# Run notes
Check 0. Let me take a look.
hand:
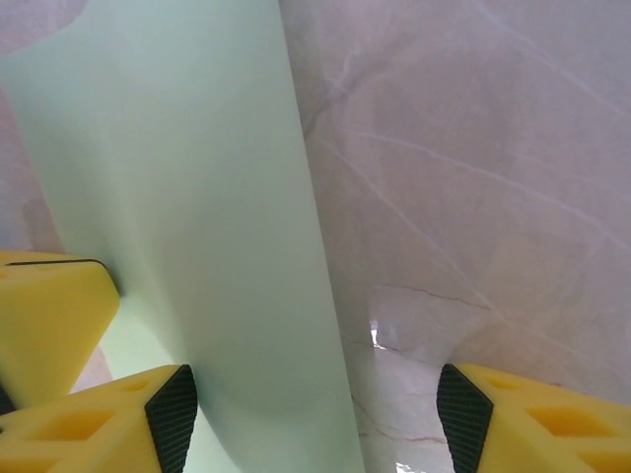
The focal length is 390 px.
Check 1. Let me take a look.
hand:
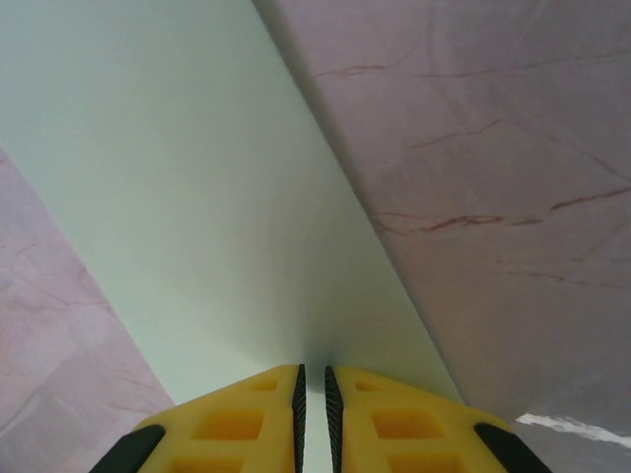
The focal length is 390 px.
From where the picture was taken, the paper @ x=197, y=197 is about 8.5 cm away.
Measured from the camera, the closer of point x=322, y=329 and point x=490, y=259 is point x=490, y=259.
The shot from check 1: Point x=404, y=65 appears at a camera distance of 5.6 cm.
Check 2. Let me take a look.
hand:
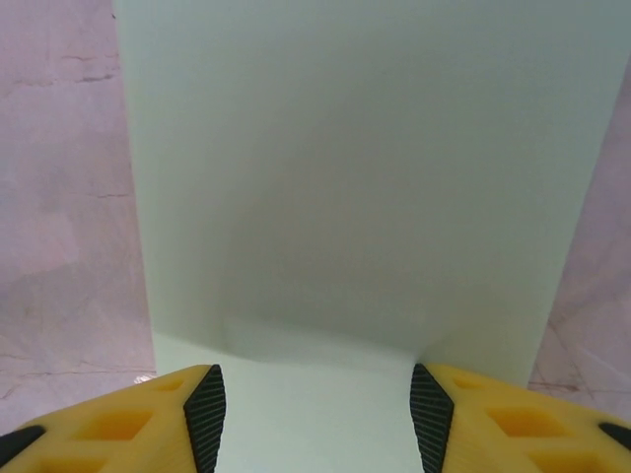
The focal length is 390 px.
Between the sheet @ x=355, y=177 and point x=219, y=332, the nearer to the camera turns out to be the sheet @ x=355, y=177.
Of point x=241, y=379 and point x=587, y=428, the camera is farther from point x=241, y=379.
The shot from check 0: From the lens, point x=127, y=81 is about 9.1 cm away.
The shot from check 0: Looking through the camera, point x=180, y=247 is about 10.0 cm away.
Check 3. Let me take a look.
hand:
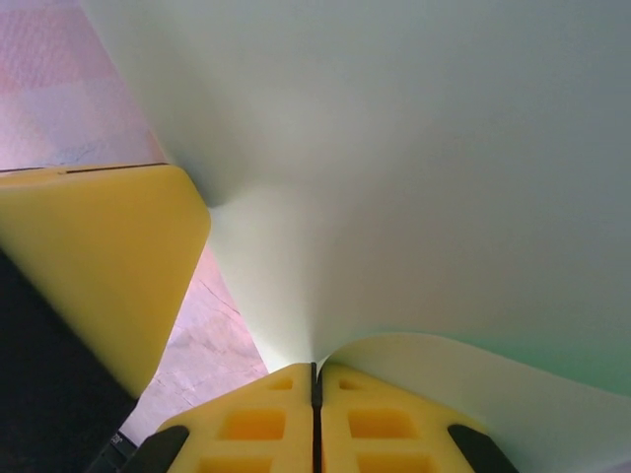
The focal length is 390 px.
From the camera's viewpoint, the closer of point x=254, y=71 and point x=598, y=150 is point x=598, y=150.
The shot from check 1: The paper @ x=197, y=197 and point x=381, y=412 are 5.7 cm apart.
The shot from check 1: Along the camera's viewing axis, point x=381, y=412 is 6.8 cm out.
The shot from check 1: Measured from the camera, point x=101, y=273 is 11.8 cm away.
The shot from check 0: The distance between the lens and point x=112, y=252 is 10.9 cm.
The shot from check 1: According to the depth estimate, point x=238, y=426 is 7.1 cm from the camera.
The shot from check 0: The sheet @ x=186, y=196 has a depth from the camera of 9.6 cm.
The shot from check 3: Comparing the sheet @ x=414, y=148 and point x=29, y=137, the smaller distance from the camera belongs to the sheet @ x=414, y=148.
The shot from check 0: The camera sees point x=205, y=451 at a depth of 11.7 cm.
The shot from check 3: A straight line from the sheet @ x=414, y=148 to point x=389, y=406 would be 4.5 cm long.
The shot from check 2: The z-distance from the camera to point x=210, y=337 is 10.4 cm.
